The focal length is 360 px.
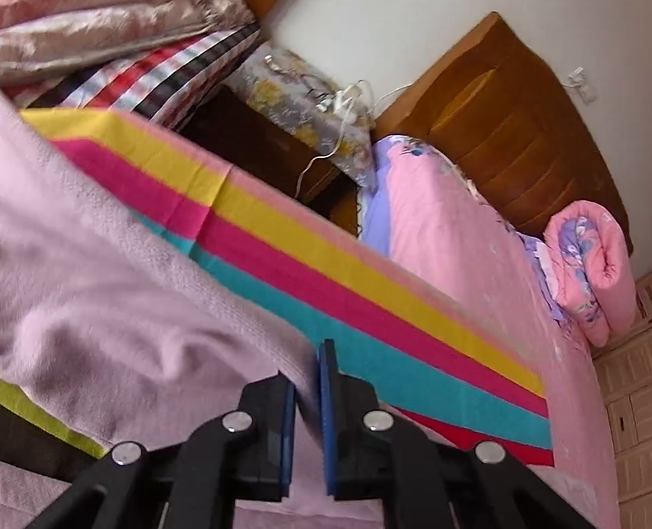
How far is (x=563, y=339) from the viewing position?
1.28 meters

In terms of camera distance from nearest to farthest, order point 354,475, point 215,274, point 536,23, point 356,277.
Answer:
point 354,475
point 215,274
point 356,277
point 536,23

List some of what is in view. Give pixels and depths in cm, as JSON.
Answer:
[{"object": "dark nightstand", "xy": [248, 143], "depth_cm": 108.8}, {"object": "pants", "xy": [38, 254], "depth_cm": 16.7}, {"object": "rolled pink quilt", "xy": [589, 265], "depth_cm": 123.8}, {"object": "striped sheet", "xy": [370, 300], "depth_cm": 38.4}, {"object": "bed", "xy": [468, 227], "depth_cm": 106.5}, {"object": "wooden headboard", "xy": [504, 126], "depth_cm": 124.5}]

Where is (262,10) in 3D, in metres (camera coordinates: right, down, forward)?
(-0.223, -0.943, 1.078)

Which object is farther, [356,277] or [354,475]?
[356,277]

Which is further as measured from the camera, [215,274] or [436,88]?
[436,88]

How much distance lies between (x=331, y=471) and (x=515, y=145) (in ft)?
5.13

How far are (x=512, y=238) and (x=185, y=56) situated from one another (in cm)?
140.0

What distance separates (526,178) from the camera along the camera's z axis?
1.40 meters

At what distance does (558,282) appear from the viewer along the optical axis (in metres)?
1.34

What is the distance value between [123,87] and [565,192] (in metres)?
1.80

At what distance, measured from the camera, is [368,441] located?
72mm

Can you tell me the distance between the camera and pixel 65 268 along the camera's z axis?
17.4 centimetres

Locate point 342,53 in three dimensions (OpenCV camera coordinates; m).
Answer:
(0.071, -0.827, 1.236)

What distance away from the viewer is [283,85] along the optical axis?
39.95 inches

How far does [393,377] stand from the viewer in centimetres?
34.9

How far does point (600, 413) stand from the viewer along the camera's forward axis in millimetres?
1335

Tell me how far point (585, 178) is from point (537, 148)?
400 mm
